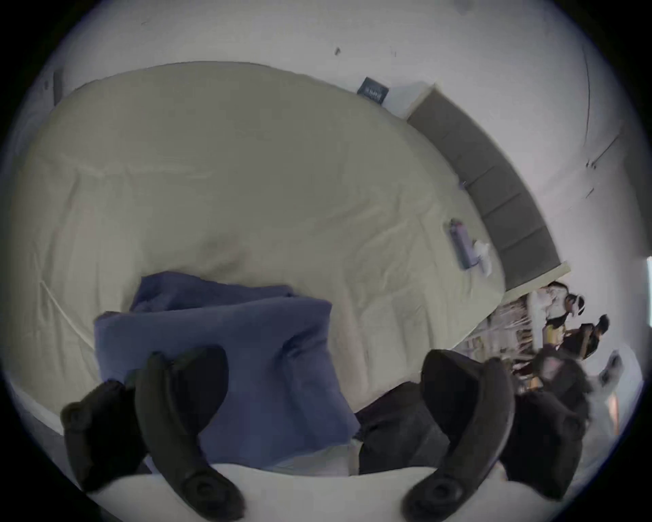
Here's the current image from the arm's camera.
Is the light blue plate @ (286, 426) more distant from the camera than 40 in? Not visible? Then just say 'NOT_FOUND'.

NOT_FOUND

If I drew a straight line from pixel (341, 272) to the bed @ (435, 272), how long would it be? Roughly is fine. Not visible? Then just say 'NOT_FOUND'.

11 in.

